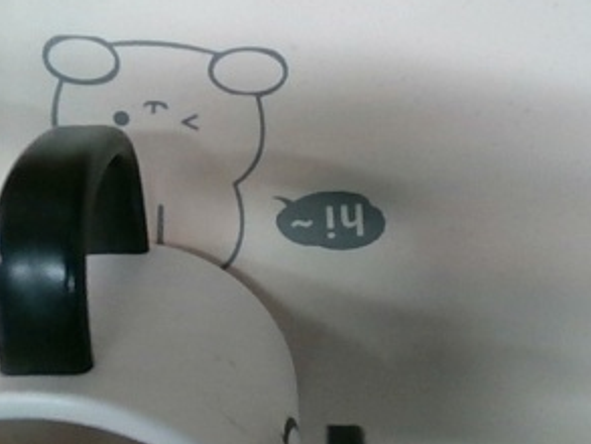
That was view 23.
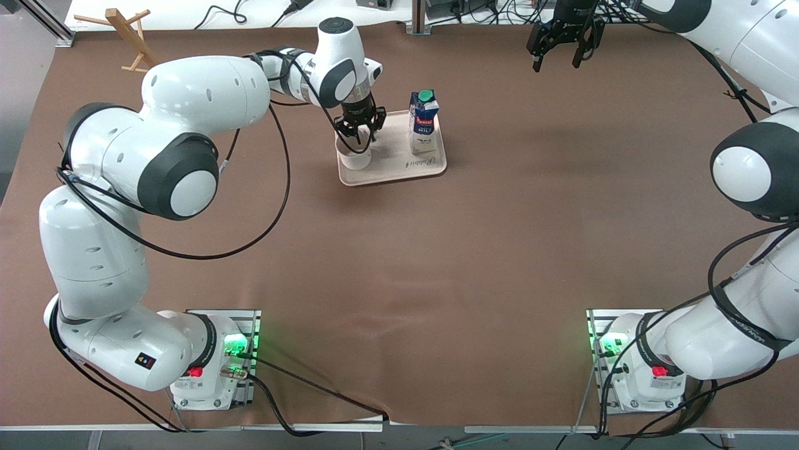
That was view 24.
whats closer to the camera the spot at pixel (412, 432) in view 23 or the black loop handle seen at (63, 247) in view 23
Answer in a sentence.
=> Of the spot at pixel (412, 432) in view 23 and the black loop handle seen at (63, 247) in view 23, the one in front from the camera's view is the black loop handle seen at (63, 247) in view 23.
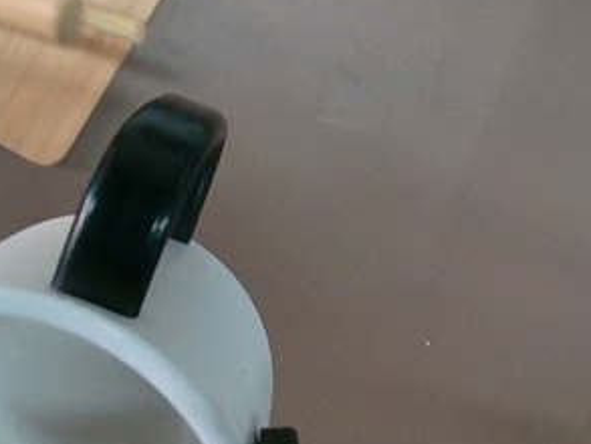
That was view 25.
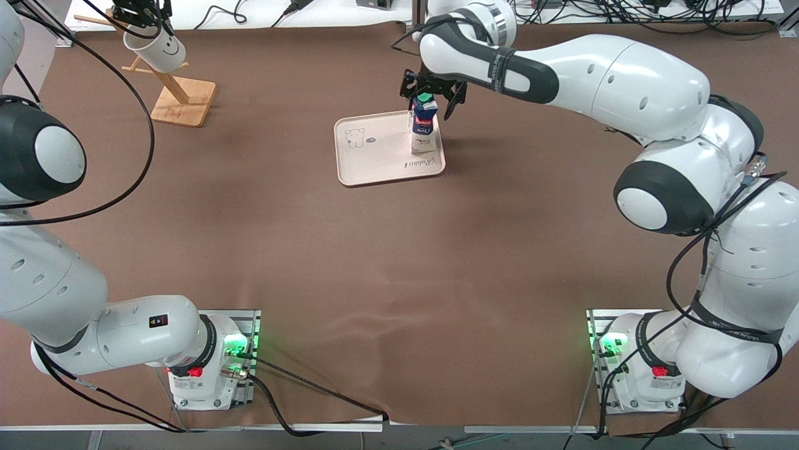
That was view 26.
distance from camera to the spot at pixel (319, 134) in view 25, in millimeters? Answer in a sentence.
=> The spot at pixel (319, 134) in view 25 has a depth from the camera of 484 mm.
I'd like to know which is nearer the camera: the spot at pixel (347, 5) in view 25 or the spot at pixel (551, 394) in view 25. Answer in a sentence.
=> Between the spot at pixel (347, 5) in view 25 and the spot at pixel (551, 394) in view 25, the one closer to the camera is the spot at pixel (347, 5) in view 25.
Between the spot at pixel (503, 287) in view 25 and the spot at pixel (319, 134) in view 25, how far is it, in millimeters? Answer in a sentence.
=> Going straight from the spot at pixel (319, 134) in view 25 to the spot at pixel (503, 287) in view 25 covers 164 mm.
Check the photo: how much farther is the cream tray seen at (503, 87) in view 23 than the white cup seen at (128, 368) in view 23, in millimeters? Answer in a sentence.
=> The depth of the cream tray seen at (503, 87) in view 23 exceeds that of the white cup seen at (128, 368) in view 23 by 57 mm.
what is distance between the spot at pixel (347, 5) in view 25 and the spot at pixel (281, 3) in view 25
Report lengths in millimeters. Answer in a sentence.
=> The straight-line distance between the spot at pixel (347, 5) in view 25 and the spot at pixel (281, 3) in view 25 is 41 mm.
